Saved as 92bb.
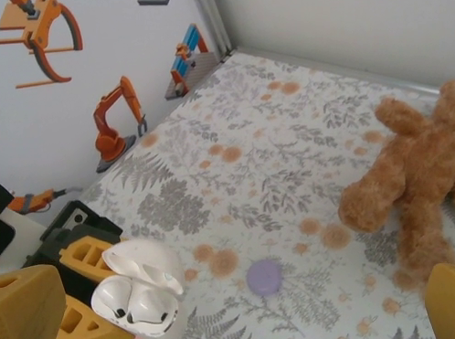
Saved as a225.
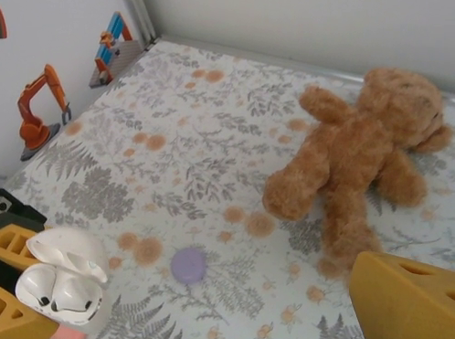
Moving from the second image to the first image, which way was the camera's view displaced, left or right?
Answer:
left
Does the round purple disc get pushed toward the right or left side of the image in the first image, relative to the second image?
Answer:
right
